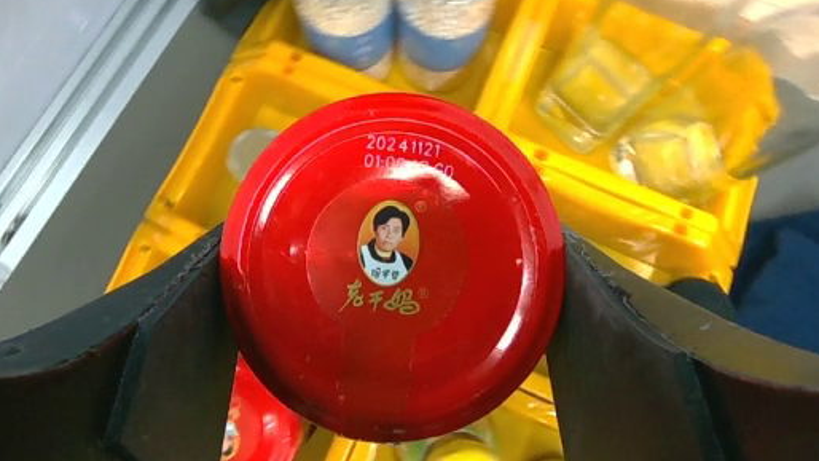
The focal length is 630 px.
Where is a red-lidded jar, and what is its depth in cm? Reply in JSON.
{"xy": [392, 257], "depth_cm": 11.3}
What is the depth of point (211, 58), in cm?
46.3
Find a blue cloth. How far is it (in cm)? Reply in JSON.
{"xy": [811, 289], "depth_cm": 38.7}
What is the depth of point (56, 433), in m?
0.06
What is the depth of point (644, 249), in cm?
38.1
